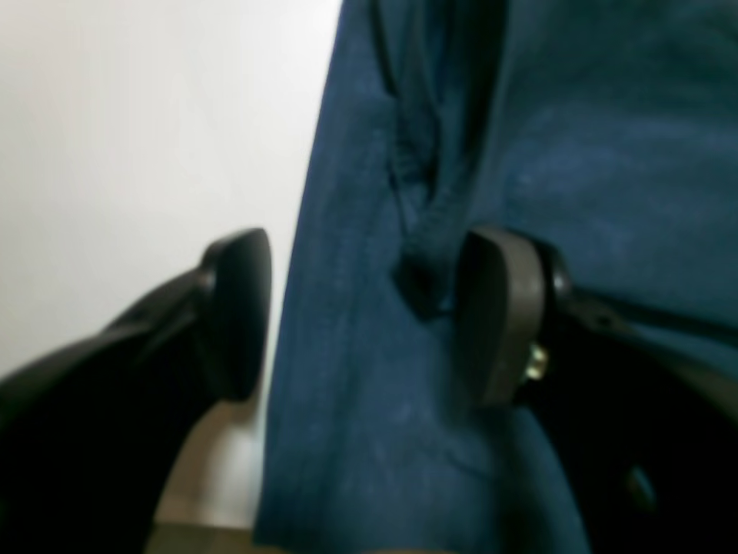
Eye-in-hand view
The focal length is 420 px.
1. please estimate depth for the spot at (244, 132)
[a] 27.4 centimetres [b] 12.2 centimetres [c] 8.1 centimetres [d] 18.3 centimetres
[b] 12.2 centimetres
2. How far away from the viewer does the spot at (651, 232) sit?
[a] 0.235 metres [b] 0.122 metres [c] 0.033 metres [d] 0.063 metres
[b] 0.122 metres
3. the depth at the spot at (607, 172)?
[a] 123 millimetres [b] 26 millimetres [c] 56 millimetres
[a] 123 millimetres
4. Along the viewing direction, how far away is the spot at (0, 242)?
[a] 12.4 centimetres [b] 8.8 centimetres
[a] 12.4 centimetres
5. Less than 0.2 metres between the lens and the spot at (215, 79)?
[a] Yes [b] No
[a] Yes
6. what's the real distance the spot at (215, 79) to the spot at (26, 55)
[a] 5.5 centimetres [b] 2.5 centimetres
[a] 5.5 centimetres
